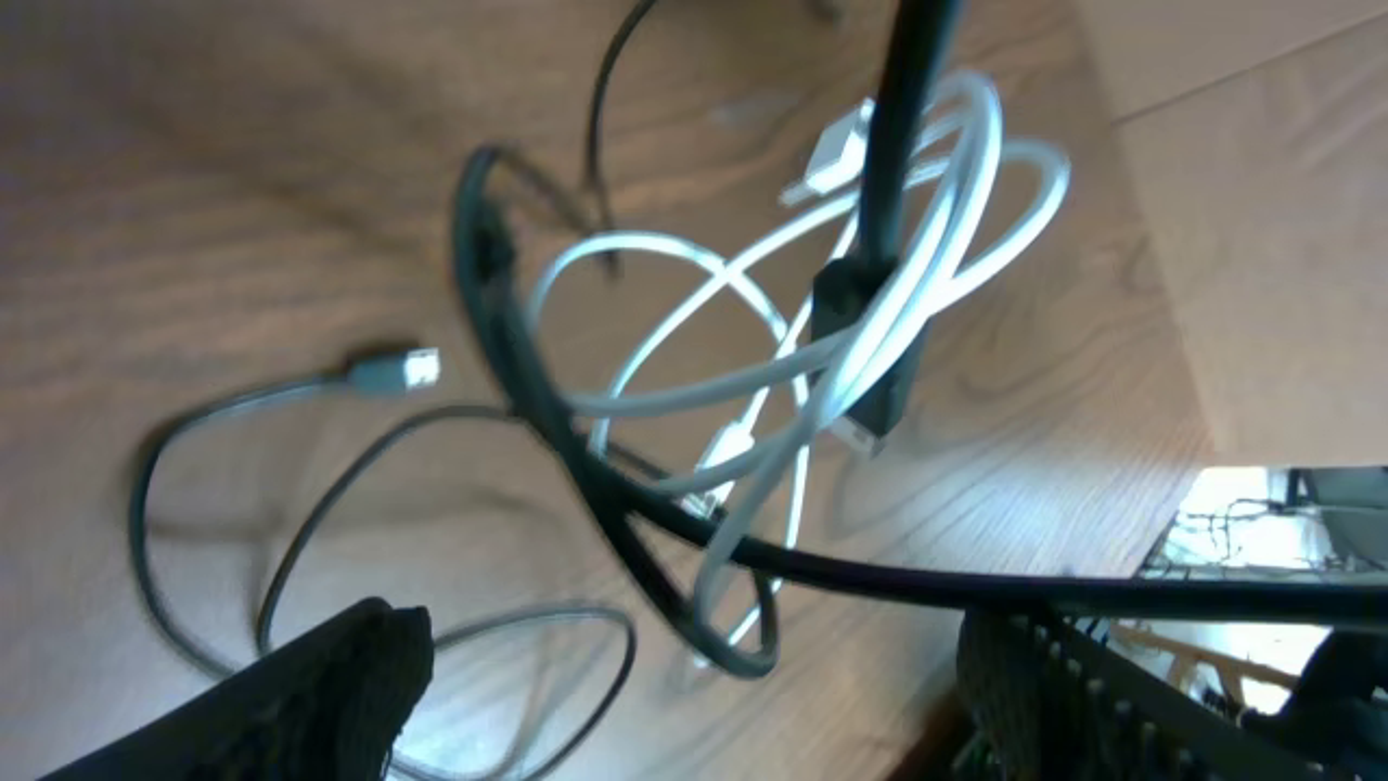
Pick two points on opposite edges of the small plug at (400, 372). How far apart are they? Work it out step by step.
True span ≈ 3.6 cm
Edge pixels: (348, 379), (438, 368)
Span in pixels = √((438 − 348)² + (379 − 368)²) = 91 px
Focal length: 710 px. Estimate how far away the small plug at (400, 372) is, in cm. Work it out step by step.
Distance from the camera = focal length × true span / span in pixels = 710 × 3.6 / 91 = 28.1 cm
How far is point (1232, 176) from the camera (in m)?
0.700
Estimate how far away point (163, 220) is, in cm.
25.9
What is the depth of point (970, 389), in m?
0.542
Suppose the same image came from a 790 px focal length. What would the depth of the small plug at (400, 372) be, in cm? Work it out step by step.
Distance from the camera = focal length × true span / span in pixels = 790 × 3.6 / 91 = 31.3 cm
